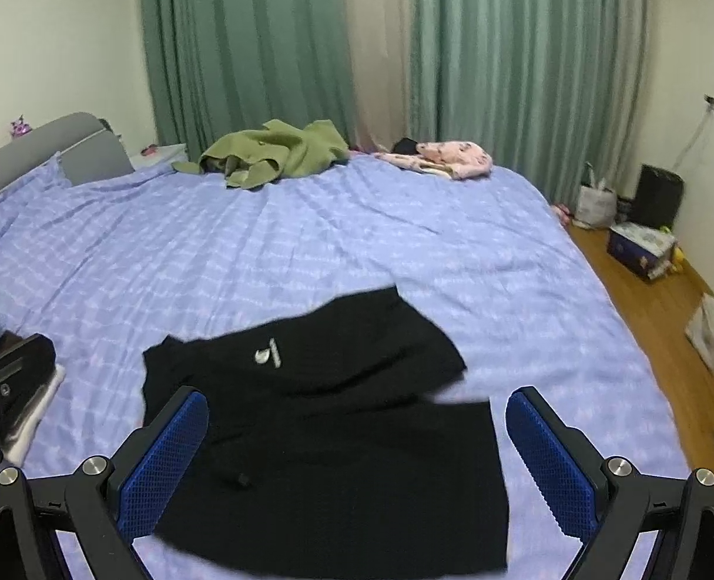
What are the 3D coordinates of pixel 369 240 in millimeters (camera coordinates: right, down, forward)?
(31, -119, 875)

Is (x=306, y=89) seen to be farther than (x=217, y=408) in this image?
Yes

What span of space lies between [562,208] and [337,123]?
1.577m

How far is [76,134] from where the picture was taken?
1240 mm

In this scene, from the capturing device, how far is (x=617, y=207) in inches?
78.67

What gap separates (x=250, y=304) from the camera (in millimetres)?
688

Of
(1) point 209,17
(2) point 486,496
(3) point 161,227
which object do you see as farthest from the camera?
(1) point 209,17

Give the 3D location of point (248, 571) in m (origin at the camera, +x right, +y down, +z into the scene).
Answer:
(-0.129, 0.340, 0.325)

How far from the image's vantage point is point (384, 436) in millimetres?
473

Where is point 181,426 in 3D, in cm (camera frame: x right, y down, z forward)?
(-5.4, 4.3, 9.8)

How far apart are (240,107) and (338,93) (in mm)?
643

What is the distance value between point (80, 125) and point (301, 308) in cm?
164.6

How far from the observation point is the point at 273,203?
103.1 cm

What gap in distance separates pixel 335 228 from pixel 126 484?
878 mm

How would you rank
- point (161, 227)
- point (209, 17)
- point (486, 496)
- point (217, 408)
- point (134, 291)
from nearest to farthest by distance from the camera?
point (486, 496), point (217, 408), point (134, 291), point (161, 227), point (209, 17)

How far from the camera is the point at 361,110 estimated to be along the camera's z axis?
195.1cm

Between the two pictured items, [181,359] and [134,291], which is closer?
[181,359]

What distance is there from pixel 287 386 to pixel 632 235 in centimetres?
211.8

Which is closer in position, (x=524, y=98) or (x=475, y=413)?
(x=475, y=413)

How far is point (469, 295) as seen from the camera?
712 millimetres

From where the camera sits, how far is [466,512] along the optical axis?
378mm

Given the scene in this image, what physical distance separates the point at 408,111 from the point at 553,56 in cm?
100.9

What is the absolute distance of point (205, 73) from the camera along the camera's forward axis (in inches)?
72.53
